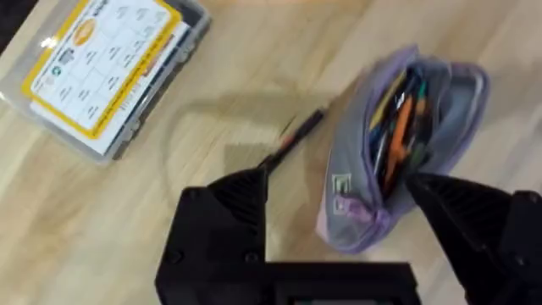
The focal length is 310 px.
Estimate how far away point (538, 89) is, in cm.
35.6
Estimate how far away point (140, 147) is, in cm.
35.3
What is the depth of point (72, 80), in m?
0.315
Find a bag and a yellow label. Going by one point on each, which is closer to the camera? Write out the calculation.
Bag: at (358, 216), depth ≈ 27.3 cm
Yellow label: at (110, 39), depth ≈ 31.5 cm
Comparison: 27.3 < 31.5
Closer: bag
